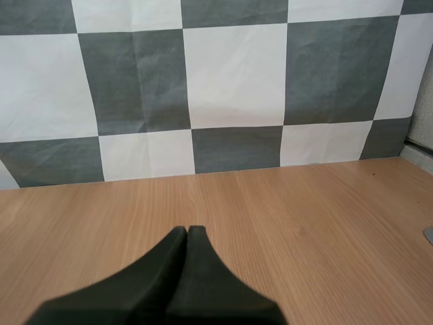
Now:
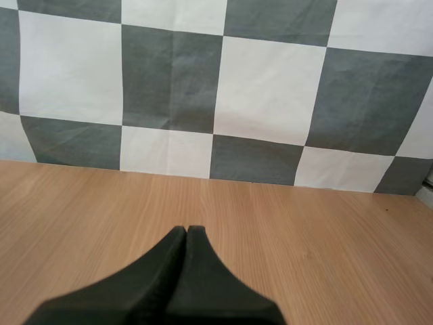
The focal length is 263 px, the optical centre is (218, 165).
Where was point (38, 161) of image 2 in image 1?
[20, 186]
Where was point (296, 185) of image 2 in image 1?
[282, 165]
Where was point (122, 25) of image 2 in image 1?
[79, 34]
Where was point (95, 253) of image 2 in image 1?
[88, 267]
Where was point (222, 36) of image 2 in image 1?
[181, 29]
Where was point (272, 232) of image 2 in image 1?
[264, 215]
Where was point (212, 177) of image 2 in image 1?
[197, 172]
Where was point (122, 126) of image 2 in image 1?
[99, 137]
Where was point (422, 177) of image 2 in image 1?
[403, 136]
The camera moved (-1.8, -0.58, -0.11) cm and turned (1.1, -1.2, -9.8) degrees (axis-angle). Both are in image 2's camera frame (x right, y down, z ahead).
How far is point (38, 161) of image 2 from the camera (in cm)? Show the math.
Same point in image 1: (20, 186)
Lens distortion: small
Without the rotation = (20, 186) rotated by (-1.1, 1.2, 9.8) degrees = (27, 158)
Disparity in x = 27 − 38 = -11 px
Pixels from centre = 27 − 218 = -191 px
Depth = (focal length × move right − pixels from centre × move ahead) / disparity = (263 × (-1.8) − (-191) × (-0.11)) / (-11) = (-473.4 − 21.01) / (-11) = -494.41 / (-11) = 44.9 cm
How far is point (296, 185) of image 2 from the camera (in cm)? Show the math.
Same point in image 1: (282, 165)
Lens distortion: small
Without the rotation = (282, 165) rotated by (-1.1, 1.2, 9.8) degrees = (287, 181)
Disparity in x = 287 − 296 = -9 px, too small to triangulate
Depth by eye ≈ 48.8 cm
